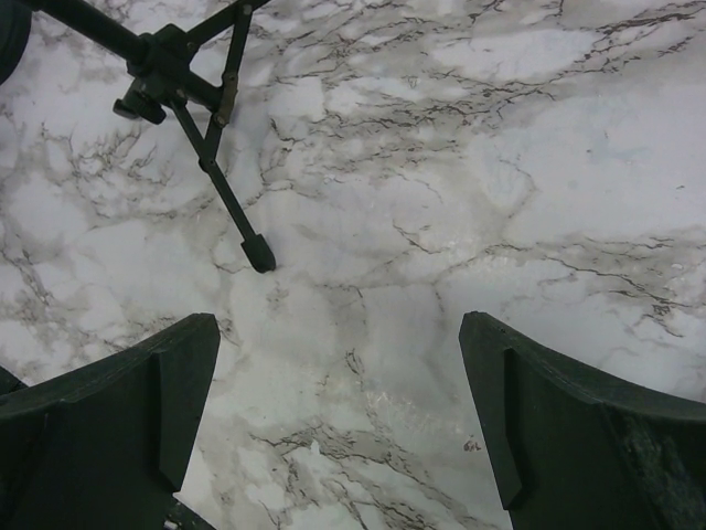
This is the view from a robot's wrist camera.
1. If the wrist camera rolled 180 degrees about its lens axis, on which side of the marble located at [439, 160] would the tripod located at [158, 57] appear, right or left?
right
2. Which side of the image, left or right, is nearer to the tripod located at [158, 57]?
left
